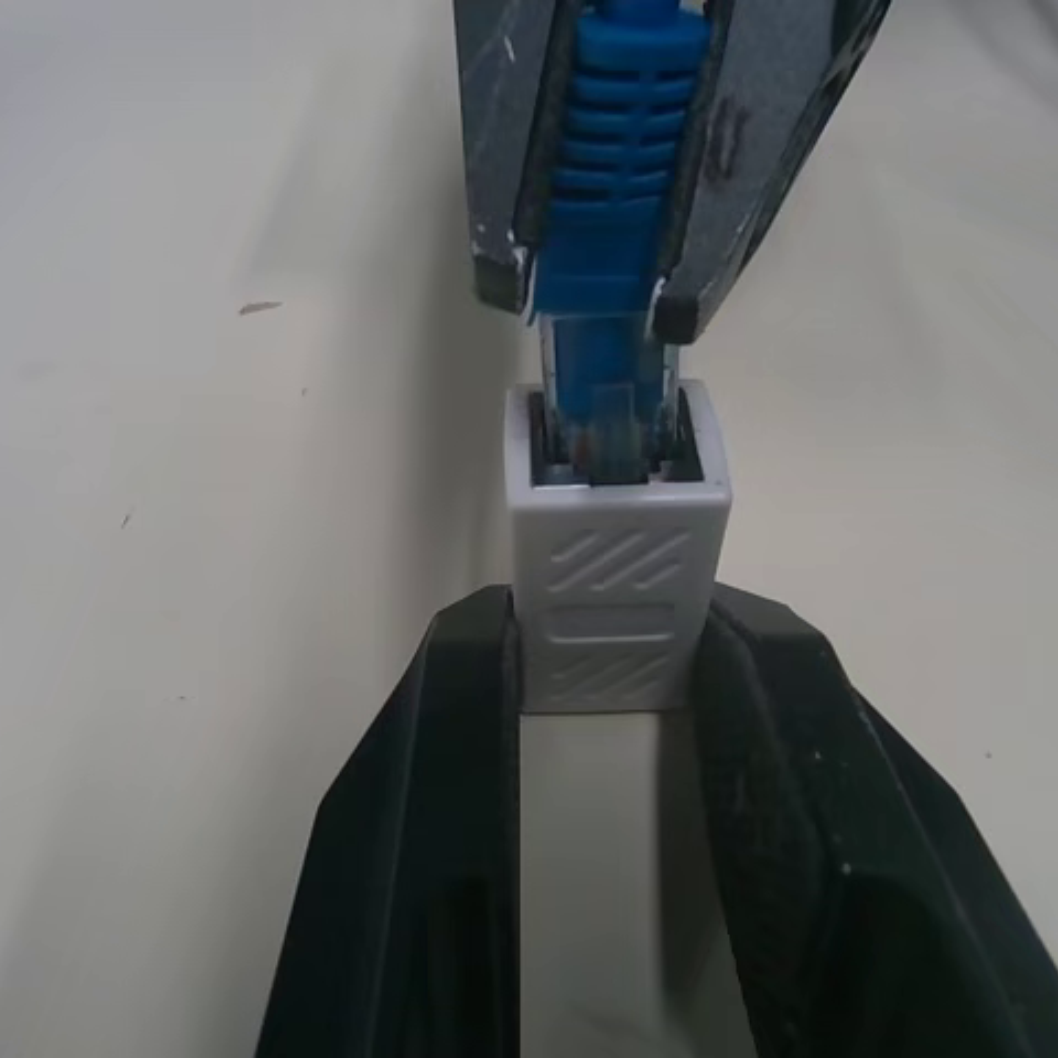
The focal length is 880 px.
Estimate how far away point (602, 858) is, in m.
0.090
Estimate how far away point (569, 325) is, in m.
0.073
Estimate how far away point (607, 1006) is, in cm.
8.1
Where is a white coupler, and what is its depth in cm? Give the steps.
Position in the image: (611, 576)
Opposite edges: (514, 552), (721, 544)
Apparent size = √((721 − 514)² + (552 − 544)²) = 207 px
Physical size ≈ 1.9 cm
Depth = focal length × physical size / apparent size = 880 × 1.9 / 207 = 8.1 cm
